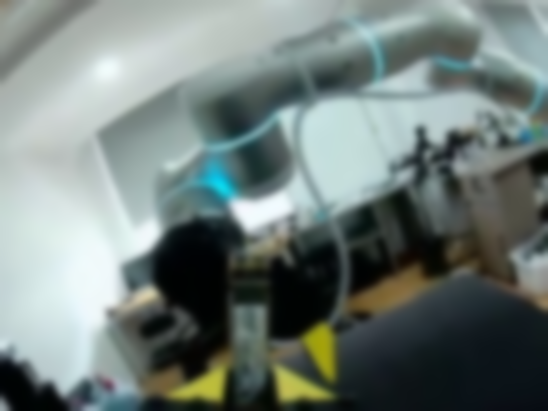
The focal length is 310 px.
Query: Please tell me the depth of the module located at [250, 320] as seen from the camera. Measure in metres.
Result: 0.11 metres
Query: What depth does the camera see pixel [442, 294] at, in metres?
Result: 0.56 metres
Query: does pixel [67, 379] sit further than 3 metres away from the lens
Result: nope
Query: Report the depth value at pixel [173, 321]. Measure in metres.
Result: 2.10 metres
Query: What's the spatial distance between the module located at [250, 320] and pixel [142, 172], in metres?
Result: 3.22 metres
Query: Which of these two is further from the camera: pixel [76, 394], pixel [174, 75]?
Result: pixel [174, 75]
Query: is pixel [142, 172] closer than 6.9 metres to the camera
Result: yep
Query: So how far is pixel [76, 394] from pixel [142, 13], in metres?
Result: 2.77 metres
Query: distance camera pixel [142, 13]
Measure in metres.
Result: 1.69 metres
